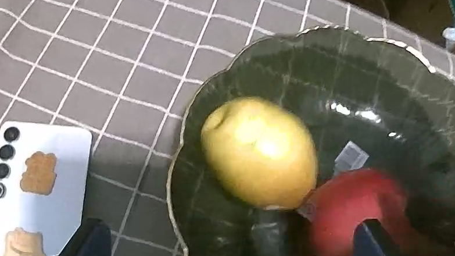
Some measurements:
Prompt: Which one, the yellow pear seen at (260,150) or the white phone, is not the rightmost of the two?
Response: The white phone

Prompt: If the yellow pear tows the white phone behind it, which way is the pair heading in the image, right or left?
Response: Right

